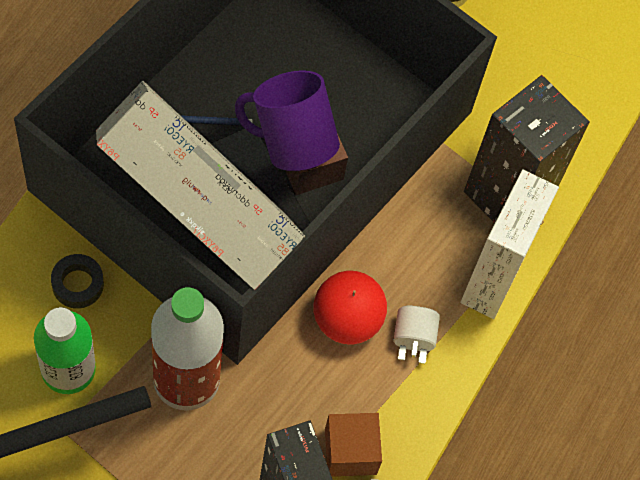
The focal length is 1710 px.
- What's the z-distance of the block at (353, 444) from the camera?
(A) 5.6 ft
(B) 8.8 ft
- A
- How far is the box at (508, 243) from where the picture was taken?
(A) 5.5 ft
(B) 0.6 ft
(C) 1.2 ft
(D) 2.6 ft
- A
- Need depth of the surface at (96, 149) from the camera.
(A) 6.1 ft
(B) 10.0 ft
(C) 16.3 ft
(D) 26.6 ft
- A
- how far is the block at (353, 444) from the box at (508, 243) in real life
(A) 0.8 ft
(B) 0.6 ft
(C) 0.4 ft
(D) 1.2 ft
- A
